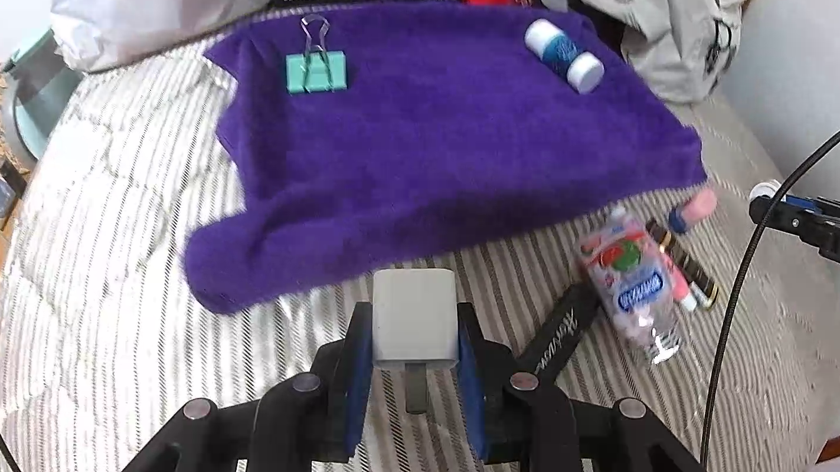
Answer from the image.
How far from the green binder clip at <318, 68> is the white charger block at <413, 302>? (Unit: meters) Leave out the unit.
0.196
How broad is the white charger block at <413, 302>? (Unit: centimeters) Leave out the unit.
2.5
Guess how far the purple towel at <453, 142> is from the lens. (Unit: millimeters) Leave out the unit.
230
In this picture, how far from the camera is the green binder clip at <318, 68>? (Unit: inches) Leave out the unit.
9.2
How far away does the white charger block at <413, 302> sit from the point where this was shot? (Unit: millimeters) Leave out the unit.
106
